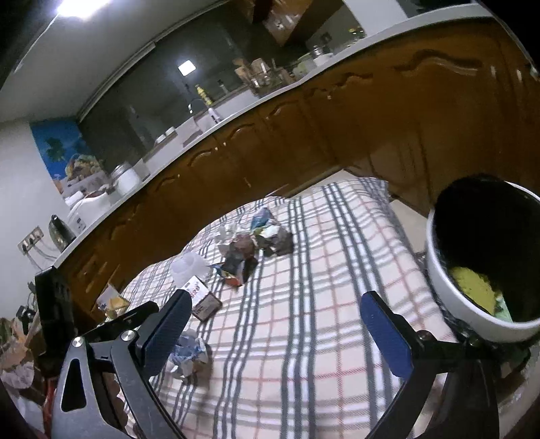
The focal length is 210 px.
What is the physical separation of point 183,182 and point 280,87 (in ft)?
3.768

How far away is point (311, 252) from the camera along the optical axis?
0.933 ft

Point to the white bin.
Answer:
(479, 266)

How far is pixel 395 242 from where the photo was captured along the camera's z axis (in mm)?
203

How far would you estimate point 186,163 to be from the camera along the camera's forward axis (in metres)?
1.366

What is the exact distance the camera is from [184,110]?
1701mm

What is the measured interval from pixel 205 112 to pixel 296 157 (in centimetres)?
97.8

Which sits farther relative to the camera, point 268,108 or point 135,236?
point 268,108

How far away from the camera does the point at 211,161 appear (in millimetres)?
1388

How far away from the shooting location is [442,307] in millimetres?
123

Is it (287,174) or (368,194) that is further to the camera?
(287,174)

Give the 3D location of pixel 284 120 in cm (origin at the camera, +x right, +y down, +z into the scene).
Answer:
(7.1, -78.9, 131.8)

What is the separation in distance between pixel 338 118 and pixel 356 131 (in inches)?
6.60

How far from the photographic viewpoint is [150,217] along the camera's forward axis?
1.333 metres

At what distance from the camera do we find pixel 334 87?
2.690 ft

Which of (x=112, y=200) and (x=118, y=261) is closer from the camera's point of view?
(x=118, y=261)

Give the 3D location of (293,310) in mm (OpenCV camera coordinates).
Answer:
(22, 90, 228)

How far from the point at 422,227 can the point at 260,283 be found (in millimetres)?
823
